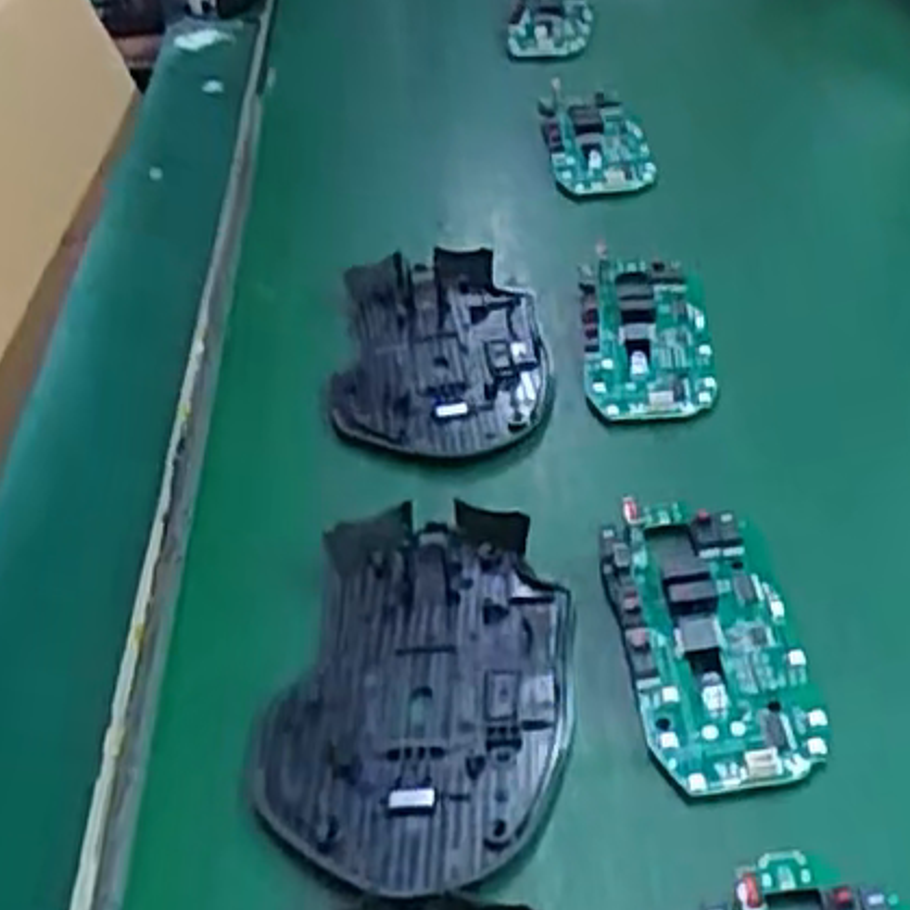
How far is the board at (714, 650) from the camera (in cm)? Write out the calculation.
Endpoints: (676, 503), (753, 792)
Physical size ≈ 7.8 cm
Apparent size = √((753 - 676)² + (792 - 503)²) = 299 px
Focal length ≈ 1300 px
Distance = focal length × physical size / apparent size = 1300 × 7.8 / 299 = 33.9 cm
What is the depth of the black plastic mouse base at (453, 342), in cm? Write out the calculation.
Endpoints: (329, 378), (553, 377)
Physical size ≈ 7.9 cm
Apparent size = √((553 - 329)² + (378 - 377)²) = 224 px
Distance = focal length × physical size / apparent size = 1300 × 7.9 / 224 = 45.8 cm
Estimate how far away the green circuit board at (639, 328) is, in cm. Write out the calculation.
Endpoints: (645, 259), (645, 423)
Physical size ≈ 5.9 cm
Apparent size = 423 - 259 = 164 px
Distance = focal length × physical size / apparent size = 1300 × 5.9 / 164 = 46.8 cm
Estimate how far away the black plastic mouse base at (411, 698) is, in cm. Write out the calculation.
Endpoints: (409, 501), (409, 898)
Physical size ≈ 10.1 cm
Apparent size = 898 - 501 = 397 px
Distance = focal length × physical size / apparent size = 1300 × 10.1 / 397 = 33.1 cm
